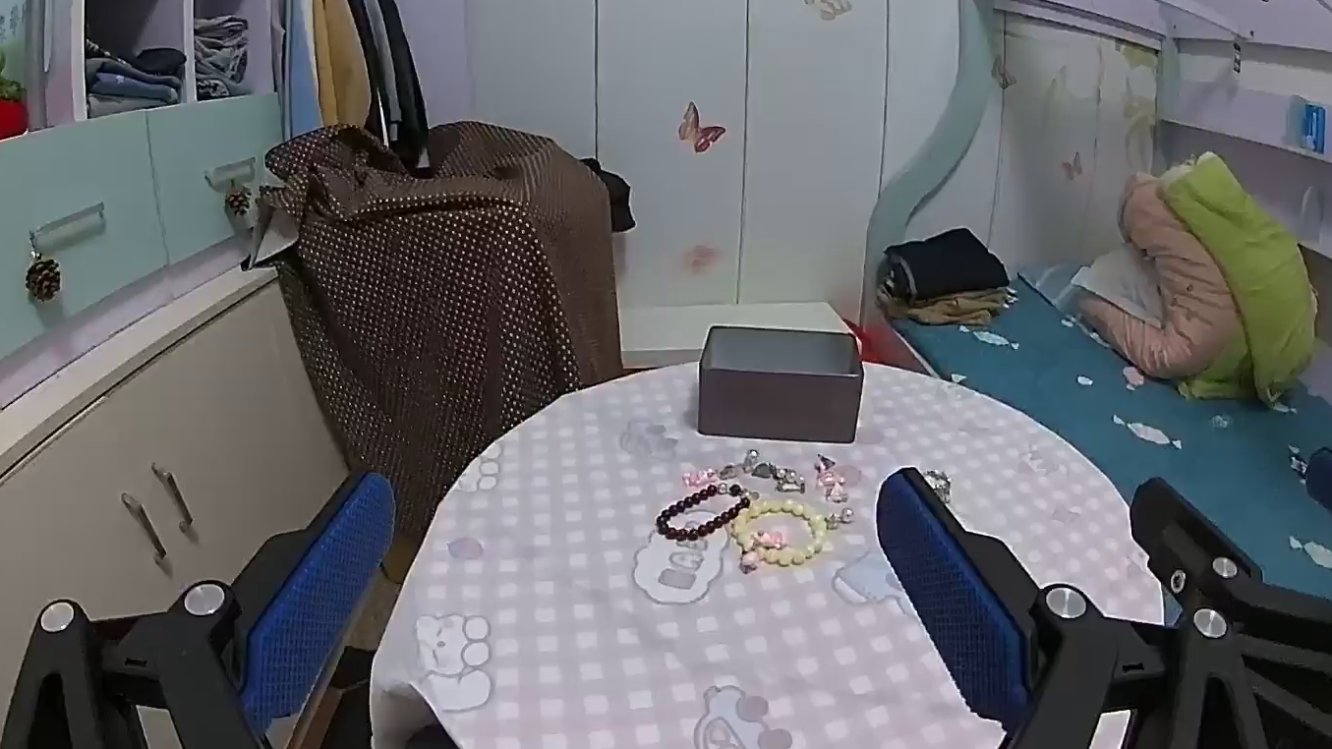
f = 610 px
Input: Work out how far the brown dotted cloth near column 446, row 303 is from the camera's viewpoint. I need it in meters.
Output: 0.910 m.
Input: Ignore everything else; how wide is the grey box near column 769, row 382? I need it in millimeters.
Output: 139 mm.
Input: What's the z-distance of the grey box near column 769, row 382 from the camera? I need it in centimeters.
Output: 50.0 cm.
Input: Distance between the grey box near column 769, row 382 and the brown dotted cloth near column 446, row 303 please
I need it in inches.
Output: 22.9 in.
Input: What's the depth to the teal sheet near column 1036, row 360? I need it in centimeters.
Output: 118.8 cm.
